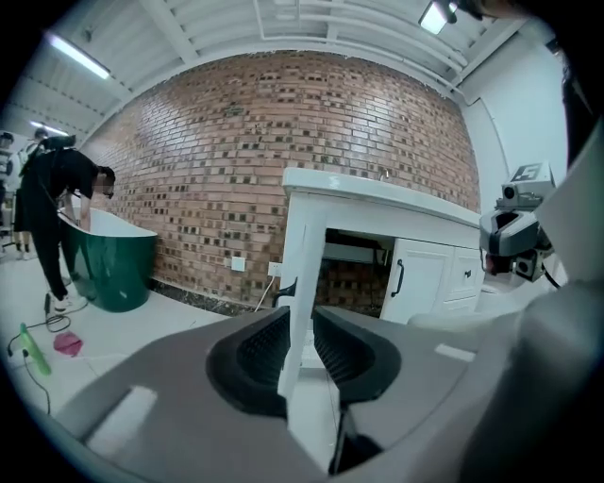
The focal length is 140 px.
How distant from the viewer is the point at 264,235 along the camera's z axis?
868mm

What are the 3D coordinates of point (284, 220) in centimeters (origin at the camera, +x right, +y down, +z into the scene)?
(-11.4, -11.6, 86.4)

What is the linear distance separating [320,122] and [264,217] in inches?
30.41

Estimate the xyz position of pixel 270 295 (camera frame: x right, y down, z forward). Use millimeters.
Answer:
(-213, 370, 880)

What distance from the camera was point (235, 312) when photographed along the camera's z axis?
0.874 metres

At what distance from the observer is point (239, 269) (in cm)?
87.4

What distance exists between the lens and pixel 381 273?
35.09 inches

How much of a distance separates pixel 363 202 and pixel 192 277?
117.4 centimetres

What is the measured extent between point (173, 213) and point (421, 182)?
1889 mm

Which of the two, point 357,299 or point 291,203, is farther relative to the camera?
point 357,299

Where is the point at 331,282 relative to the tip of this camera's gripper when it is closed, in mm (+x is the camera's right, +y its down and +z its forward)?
(178, 230, 787)

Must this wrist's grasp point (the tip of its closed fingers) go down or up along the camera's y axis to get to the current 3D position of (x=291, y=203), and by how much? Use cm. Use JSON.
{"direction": "up", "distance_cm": 15.3}

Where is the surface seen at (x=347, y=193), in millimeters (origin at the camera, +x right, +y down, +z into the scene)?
(119, -121, 362)

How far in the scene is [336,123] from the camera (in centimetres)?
83.0

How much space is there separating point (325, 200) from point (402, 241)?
10.95 inches

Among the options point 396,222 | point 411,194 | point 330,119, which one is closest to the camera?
point 411,194

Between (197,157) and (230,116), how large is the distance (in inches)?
15.69

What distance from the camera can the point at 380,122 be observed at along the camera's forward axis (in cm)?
82.8

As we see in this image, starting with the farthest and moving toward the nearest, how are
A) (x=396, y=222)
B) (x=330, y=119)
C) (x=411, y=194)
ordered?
(x=330, y=119) → (x=396, y=222) → (x=411, y=194)

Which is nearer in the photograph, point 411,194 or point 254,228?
point 411,194

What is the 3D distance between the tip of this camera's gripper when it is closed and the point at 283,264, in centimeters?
29.6

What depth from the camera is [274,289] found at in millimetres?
880

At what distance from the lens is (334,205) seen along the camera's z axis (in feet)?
1.284

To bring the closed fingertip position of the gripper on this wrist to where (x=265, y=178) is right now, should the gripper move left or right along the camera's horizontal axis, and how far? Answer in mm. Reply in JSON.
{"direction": "left", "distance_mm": 245}

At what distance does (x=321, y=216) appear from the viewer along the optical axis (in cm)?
39.3

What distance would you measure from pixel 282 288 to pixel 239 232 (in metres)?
0.610
